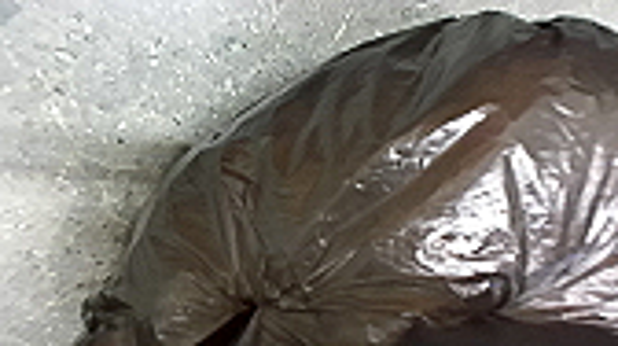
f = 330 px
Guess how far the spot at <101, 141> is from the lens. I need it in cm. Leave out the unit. 18
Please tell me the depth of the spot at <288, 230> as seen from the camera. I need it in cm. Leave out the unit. 12
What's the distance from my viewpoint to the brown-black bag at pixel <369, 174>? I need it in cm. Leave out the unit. 12
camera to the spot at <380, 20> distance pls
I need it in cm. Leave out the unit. 27
